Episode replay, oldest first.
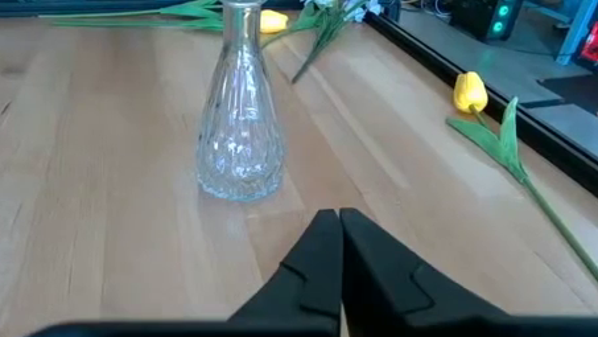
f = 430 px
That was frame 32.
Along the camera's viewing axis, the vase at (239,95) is 11.0 inches out.
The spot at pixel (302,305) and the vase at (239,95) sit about 9.1 inches from each other.
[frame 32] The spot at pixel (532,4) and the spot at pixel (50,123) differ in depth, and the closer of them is the spot at pixel (50,123).
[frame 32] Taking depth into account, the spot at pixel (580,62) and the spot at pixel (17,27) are 136.6 inches apart.
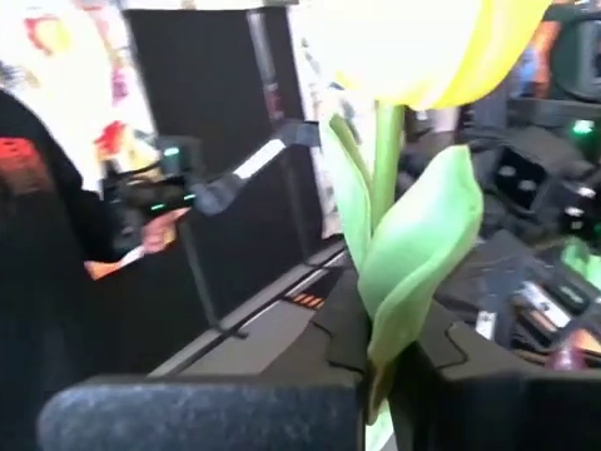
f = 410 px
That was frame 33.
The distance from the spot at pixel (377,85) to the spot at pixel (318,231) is 123.8 inches.
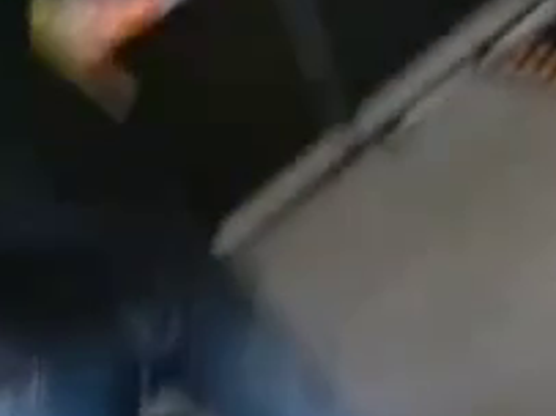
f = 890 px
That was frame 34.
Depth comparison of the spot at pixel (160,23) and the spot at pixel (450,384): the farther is the spot at pixel (160,23).
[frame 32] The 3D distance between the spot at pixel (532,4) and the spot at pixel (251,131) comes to 148.2 inches.
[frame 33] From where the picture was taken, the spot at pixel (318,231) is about 127.0 inches away.
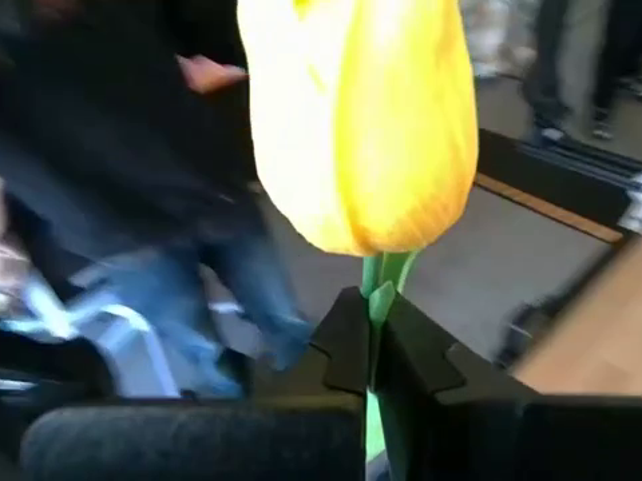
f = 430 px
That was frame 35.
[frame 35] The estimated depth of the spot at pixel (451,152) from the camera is 3.1 inches.
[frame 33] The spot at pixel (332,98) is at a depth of 118.0 inches.
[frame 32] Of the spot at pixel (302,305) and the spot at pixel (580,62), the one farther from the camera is the spot at pixel (580,62).
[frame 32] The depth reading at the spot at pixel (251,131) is 11.6 inches.
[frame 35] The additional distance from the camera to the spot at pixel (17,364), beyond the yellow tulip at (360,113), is 11.9 inches.
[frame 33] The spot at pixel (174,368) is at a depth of 92.3 inches.
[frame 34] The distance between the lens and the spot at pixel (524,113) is 100.1 inches.
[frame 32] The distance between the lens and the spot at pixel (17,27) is 22.6 inches.
